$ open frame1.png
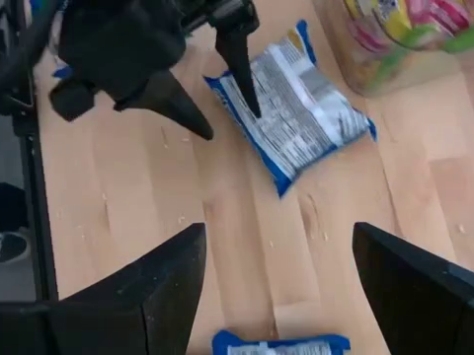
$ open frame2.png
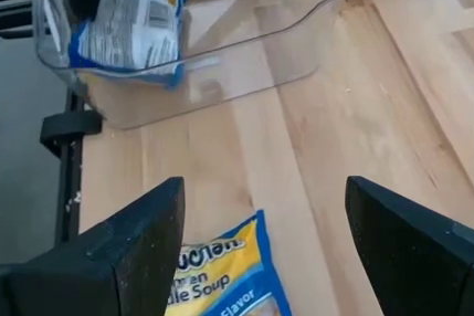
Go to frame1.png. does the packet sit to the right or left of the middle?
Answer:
right
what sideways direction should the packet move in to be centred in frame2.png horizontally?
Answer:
right
